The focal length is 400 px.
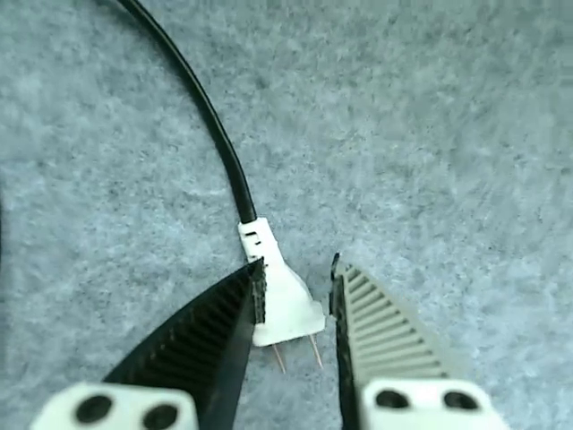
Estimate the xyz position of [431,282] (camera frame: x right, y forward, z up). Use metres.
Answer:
(0.055, 0.156, -0.025)

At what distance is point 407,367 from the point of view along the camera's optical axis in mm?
85

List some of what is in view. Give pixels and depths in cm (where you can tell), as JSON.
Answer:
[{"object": "white two-prong plug", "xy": [286, 309], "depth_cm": 13.4}, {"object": "black cable", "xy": [210, 124]}]

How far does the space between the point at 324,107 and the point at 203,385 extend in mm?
91

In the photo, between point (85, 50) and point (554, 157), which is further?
point (554, 157)

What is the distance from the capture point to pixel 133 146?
0.13 meters

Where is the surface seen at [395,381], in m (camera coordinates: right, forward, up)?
(0.021, 0.079, -0.032)

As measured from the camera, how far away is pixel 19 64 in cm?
11.7

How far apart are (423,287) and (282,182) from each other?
0.07 metres

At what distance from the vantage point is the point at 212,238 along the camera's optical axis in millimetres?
140

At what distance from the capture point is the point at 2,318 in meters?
0.13

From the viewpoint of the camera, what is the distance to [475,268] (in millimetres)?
157

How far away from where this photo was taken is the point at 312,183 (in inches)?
5.46

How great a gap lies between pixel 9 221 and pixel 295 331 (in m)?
0.10

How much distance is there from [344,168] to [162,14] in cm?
7.3

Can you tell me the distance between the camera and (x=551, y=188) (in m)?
0.15
